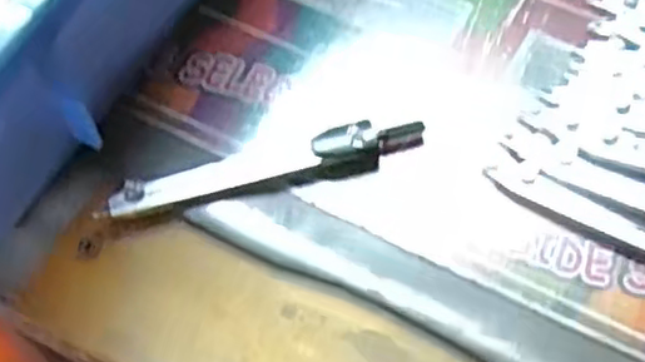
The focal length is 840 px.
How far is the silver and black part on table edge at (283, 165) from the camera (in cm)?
29.4
